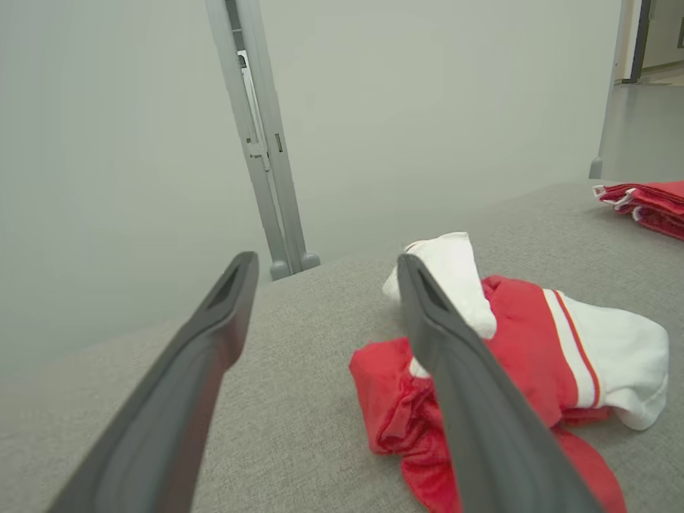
From this vantage point, how far off is the spot at (92, 167), in centimetres? No need to be exact. Digits only.
53
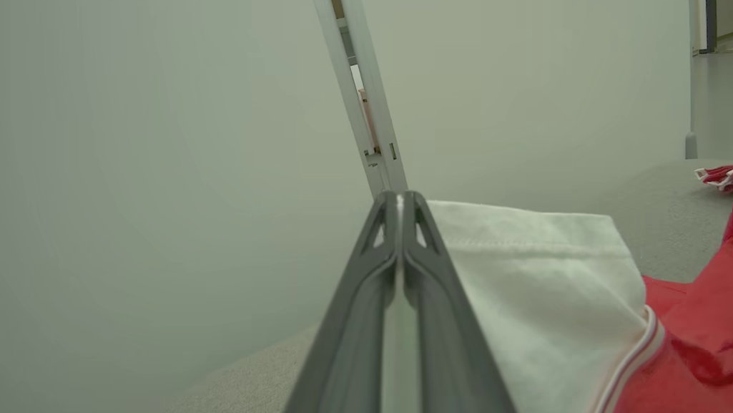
From this vantage point, how far off is the spot at (523, 74), in centimetres? No need to be exact. Digits only.
75
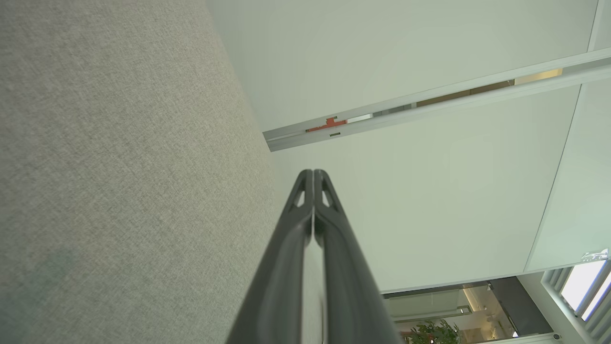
From this vantage point, how far off is the spot at (127, 314), in centimetres? No need to be exact. Digits only.
15
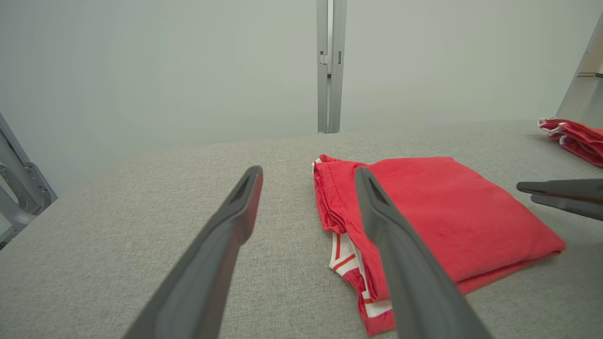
From this vantage point, how far off is the spot at (73, 289), in centimetres? No need to be exact. Digits only.
21
